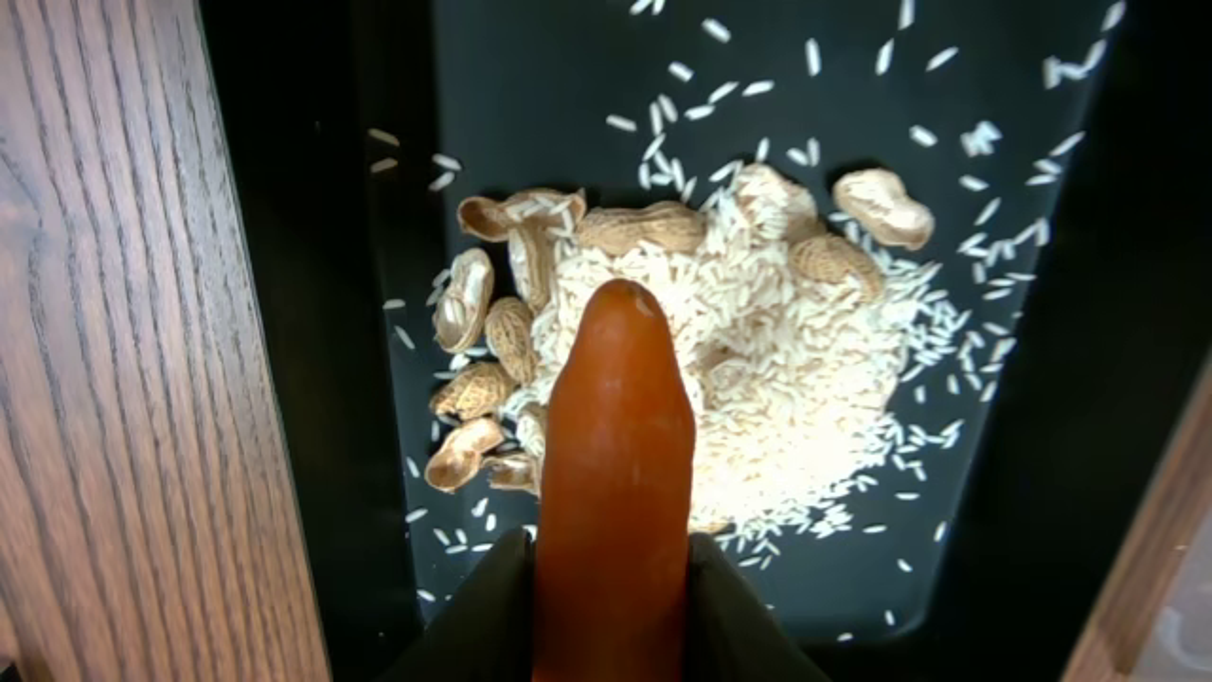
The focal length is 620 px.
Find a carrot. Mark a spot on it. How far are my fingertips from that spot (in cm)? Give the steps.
Where the fingertips would meet: at (601, 560), depth ≈ 9.5 cm
Carrot: at (620, 417), depth ≈ 7.3 cm
Ahead = object depth − fingertip depth = 7.3 − 9.5 = -2.2 cm
Right of the fingertips ≈ 0.2 cm
Down from the fingertips ≈ -2.5 cm
Distance = √(ahead² + right² + down²) = √((-2.2)² + 0.2² + (-2.5)²) = 3.3 cm
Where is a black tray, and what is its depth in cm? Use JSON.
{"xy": [351, 69], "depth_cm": 13.0}
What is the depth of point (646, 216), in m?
0.14
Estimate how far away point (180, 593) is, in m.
0.19
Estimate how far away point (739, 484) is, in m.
0.17
